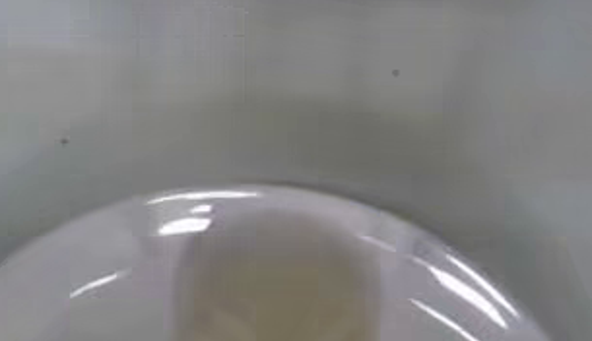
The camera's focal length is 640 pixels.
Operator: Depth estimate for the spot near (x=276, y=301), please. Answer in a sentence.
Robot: That's 10.5 inches.
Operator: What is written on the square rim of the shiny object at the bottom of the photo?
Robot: Its visible rim is curved, not square, and has no visible writing.
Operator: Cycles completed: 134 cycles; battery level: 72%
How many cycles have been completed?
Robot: 134 cycles
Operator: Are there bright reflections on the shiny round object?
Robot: Yes, it has several bright white reflections.
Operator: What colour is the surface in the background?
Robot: The background surface is grey.
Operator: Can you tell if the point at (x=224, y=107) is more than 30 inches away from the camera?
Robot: No
